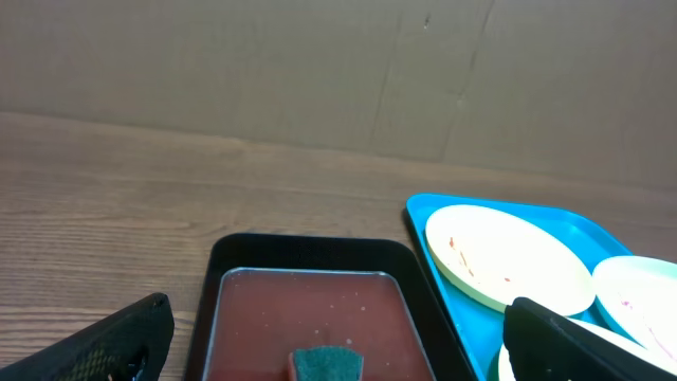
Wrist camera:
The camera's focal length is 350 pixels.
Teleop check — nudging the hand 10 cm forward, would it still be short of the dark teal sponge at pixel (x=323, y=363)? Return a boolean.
false

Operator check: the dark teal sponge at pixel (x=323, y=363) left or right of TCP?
left

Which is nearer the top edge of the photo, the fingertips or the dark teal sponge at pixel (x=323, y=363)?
the fingertips

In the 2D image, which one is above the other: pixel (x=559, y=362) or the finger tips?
the finger tips

